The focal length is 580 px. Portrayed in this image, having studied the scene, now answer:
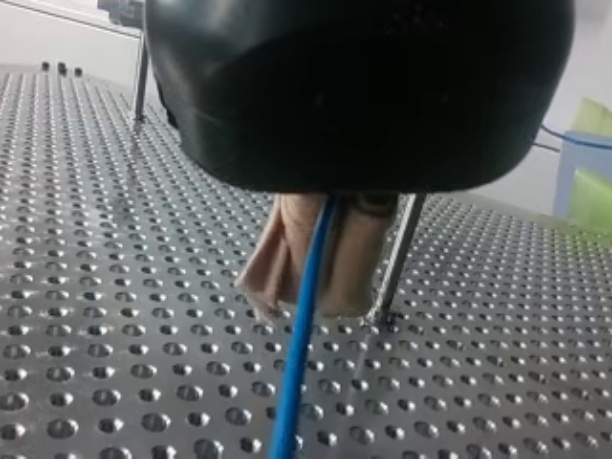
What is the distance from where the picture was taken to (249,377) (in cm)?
23.0

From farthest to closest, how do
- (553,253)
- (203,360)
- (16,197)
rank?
(553,253) > (16,197) > (203,360)

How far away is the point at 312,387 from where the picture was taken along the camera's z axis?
23.3 centimetres

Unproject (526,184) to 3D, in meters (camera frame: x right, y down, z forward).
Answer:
(0.384, -0.078, 1.026)

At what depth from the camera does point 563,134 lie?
3.413 ft

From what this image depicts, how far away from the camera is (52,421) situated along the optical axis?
7.18 inches

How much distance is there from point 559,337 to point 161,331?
22.6 centimetres

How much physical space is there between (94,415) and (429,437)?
0.409 ft

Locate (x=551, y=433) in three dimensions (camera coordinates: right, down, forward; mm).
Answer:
(102, 85, 243)

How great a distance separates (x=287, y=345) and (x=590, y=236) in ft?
1.445

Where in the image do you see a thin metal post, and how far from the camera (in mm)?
(398,249), 290 mm

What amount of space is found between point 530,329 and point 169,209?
0.237 metres

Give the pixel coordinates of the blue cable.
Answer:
(297, 383)

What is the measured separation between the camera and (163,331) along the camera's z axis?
25.2 centimetres

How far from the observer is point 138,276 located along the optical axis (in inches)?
11.36

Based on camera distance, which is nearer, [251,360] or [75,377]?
[75,377]

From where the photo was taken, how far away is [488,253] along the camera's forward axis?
45.8 cm

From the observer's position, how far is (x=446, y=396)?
25.0cm

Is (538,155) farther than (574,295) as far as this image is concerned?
Yes
